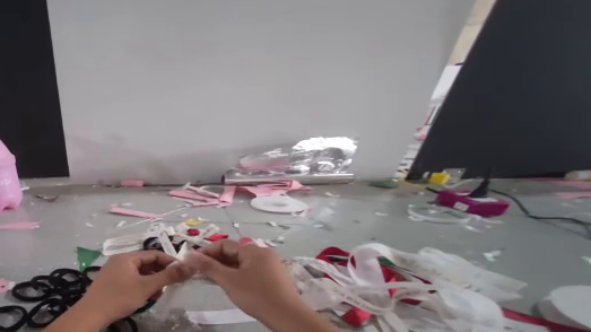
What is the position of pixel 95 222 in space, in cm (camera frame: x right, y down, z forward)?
(-35.2, 12.4, 63.3)

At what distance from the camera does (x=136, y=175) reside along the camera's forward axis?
952mm

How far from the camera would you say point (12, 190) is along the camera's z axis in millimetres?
641

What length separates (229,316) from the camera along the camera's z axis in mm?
414

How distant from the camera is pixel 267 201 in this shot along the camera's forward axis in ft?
2.928

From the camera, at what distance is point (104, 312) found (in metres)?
0.260

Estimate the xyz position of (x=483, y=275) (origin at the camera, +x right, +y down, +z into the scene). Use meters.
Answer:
(0.215, 0.183, 0.565)

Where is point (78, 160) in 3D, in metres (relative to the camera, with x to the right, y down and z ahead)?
(-0.539, -0.057, 0.898)

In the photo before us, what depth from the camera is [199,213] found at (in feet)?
2.504

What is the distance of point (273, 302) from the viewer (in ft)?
1.058

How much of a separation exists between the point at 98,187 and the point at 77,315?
71.9cm

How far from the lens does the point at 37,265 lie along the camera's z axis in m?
0.425

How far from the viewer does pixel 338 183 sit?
3.753 feet
